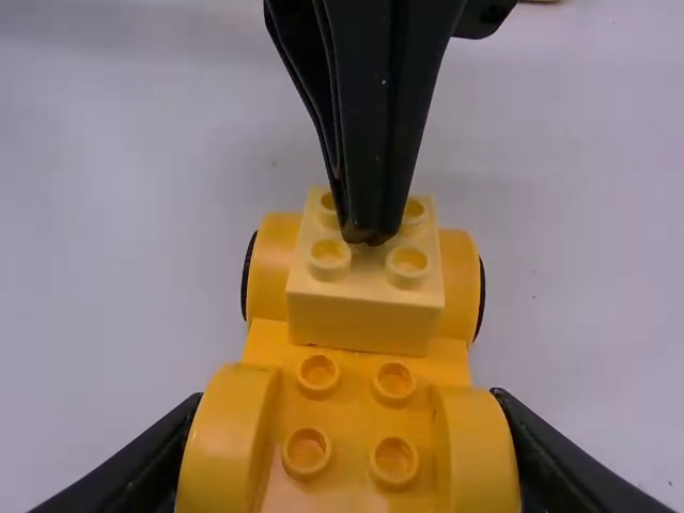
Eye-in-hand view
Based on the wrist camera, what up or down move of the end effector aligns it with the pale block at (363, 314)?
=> up by 1.0 inches
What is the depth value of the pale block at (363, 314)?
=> 3.4 inches
